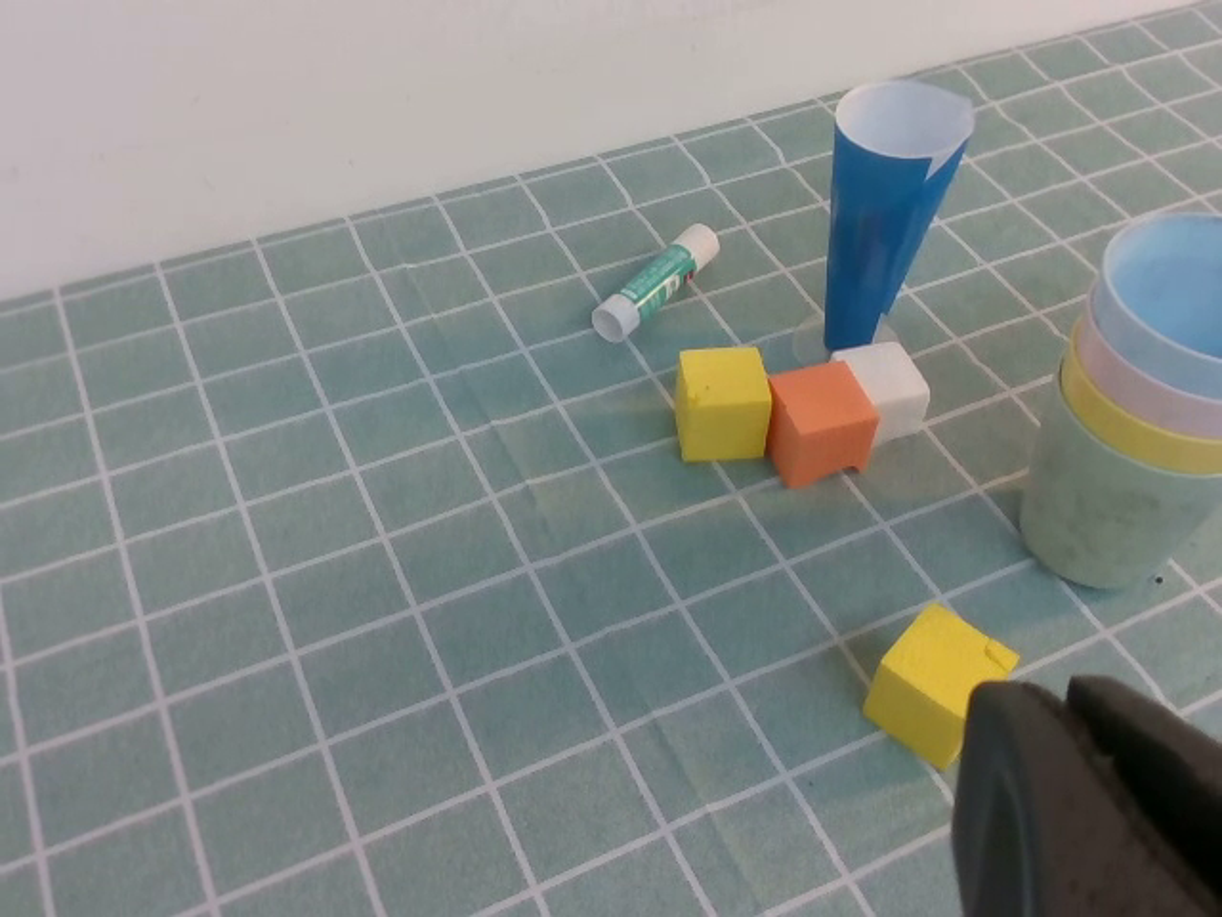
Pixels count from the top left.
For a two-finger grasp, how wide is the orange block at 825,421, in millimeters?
45 millimeters.
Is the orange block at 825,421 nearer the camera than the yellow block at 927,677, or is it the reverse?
The yellow block.
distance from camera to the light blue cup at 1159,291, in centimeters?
42.0 centimeters.
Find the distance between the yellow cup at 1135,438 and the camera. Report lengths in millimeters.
401 millimeters.
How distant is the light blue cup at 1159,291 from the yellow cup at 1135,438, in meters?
0.059 meters.
